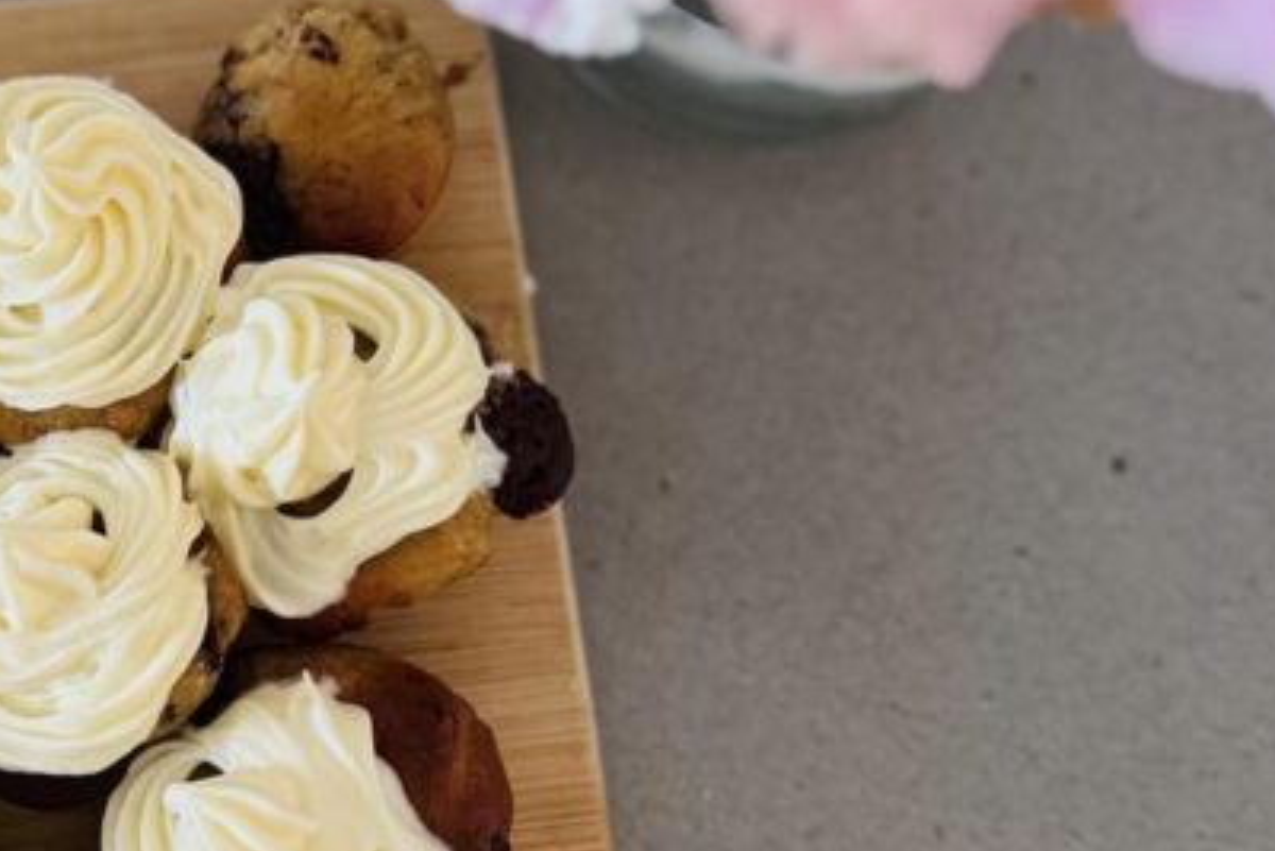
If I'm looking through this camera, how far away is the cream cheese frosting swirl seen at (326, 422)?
39.3 cm
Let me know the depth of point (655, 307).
46.4 cm
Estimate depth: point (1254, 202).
46.9 cm
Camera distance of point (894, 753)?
44.4 cm
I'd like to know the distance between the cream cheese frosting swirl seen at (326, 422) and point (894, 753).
10.0 cm
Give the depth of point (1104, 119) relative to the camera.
47.3 cm
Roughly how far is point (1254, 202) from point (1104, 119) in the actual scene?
2.2 cm
